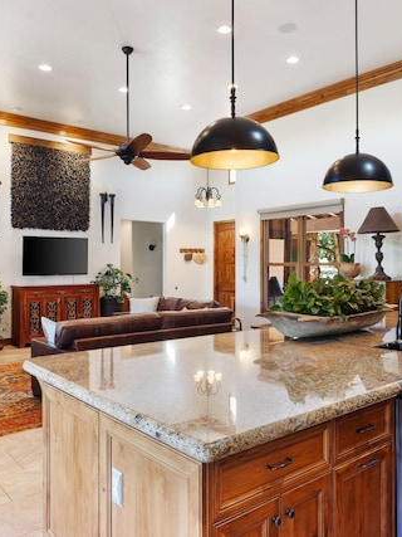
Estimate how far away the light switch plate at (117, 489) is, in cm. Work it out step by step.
Edges: (117, 468), (117, 506)
True size ≈ 12.9 cm
Size in the image = 506 - 468 = 38 px
Focal length ≈ 440 px
Depth = focal length × true size / size in the image = 440 × 12.9 / 38 = 149.4 cm
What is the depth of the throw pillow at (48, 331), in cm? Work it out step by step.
Edges: (49, 318), (47, 344)
True size ≈ 24.0 cm
Size in the image = √((49 - 47)² + (344 - 318)²) = 26 px
Depth = focal length × true size / size in the image = 440 × 24.0 / 26 = 406.2 cm
